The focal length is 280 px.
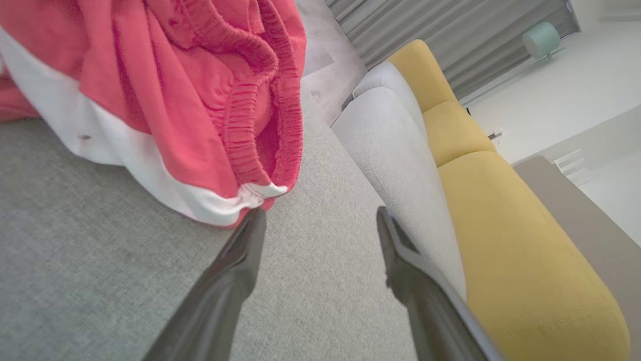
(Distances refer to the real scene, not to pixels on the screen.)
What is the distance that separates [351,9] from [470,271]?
3.24 meters

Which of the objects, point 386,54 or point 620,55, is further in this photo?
point 386,54

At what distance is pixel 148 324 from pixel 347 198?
238mm

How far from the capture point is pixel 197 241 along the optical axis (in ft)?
0.50

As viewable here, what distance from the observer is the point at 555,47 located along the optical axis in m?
2.56

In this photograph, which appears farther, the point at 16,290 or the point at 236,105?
the point at 236,105

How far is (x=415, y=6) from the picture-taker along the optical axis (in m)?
3.10

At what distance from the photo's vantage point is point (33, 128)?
11.8cm

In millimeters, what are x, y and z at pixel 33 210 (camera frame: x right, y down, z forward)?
(-116, 12, 107)

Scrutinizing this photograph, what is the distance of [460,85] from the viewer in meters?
3.35

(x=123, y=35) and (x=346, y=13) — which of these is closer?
(x=123, y=35)

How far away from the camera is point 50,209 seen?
0.11 metres

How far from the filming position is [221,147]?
0.14 meters

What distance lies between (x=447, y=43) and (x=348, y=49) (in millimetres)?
1159

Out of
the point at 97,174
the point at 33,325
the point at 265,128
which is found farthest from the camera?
the point at 265,128

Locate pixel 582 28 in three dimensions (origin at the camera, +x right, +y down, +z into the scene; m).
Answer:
(2.704, -1.580, 2.807)

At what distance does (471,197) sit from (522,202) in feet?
0.69

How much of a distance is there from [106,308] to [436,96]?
9.487ft

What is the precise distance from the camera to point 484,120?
2.55m

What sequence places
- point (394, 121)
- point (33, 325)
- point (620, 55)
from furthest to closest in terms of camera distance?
point (620, 55) → point (394, 121) → point (33, 325)

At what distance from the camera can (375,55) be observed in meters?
3.40

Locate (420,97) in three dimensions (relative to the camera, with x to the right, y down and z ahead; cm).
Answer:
(94.0, -77.7, 265.6)

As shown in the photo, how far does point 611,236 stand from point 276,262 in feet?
4.83
